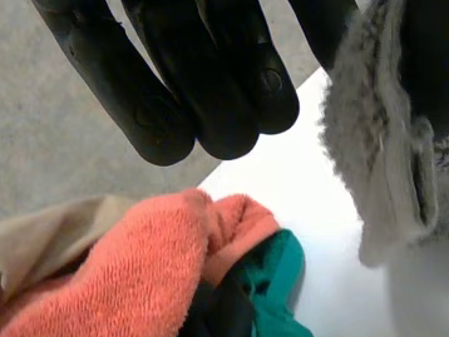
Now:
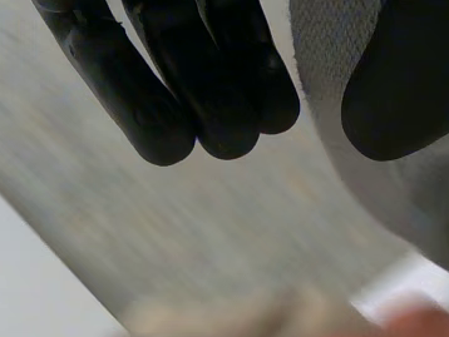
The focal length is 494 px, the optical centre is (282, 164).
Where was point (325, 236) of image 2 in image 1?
[134, 156]
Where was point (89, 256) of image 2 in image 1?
out of view
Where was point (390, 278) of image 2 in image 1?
[197, 186]
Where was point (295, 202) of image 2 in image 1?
[101, 128]
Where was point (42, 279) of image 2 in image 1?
out of view
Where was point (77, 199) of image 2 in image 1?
out of view
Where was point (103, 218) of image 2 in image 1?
out of view
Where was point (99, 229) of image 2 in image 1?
out of view
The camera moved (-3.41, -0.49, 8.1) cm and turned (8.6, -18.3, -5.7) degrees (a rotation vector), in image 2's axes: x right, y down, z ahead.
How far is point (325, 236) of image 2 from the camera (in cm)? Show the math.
Same point in image 1: (134, 156)
Lens distortion: small
Without the rotation = (134, 156) rotated by (-8.6, 18.3, 5.7) degrees = (293, 223)
Disparity in x = 293 - 325 = -32 px
Pixels from centre = 293 - 282 = 11 px
Depth = (focal length × move right - pixels from centre × move ahead) / disparity = (494 × (-3.41) - 11 × 8.1) / (-32) = (-1684.54 - 89.1) / (-32) = -1773.64 / (-32) = 55.4 cm
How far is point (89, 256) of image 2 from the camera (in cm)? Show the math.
Same point in image 1: out of view, so can't triangulate
Depth by eye ≈ 54.4 cm
